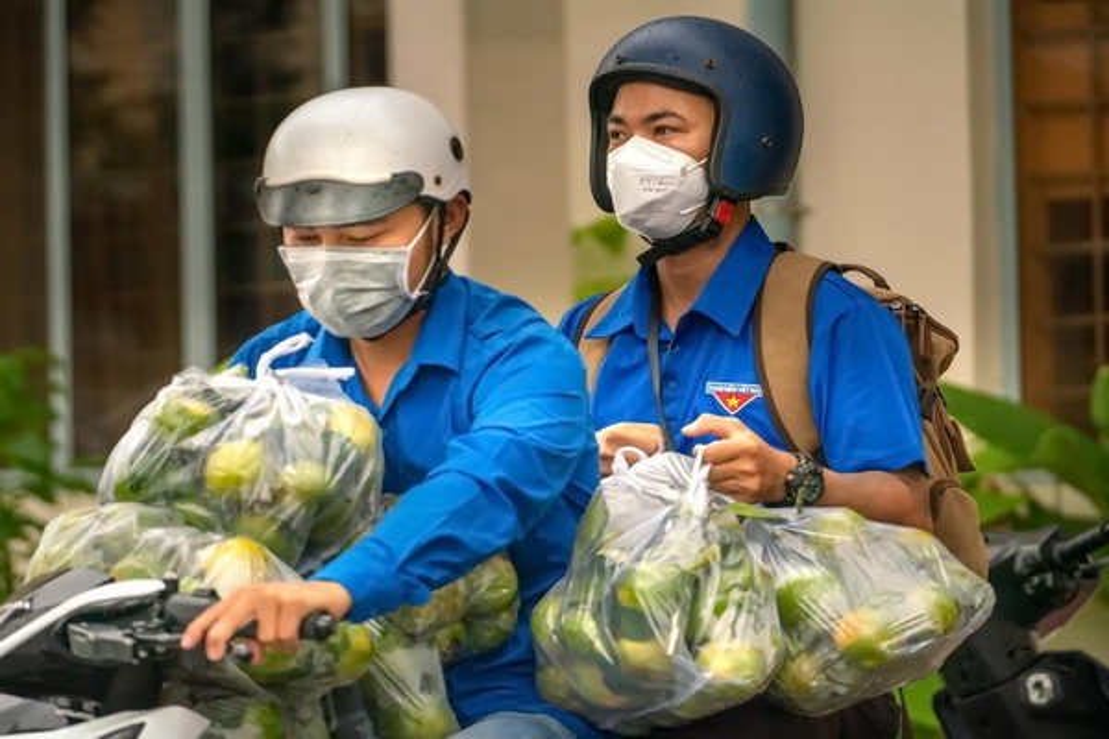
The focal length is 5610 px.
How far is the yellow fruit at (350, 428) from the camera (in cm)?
727.7
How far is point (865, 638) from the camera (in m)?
7.47
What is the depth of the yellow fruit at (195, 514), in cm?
714.1
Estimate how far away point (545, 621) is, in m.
7.45
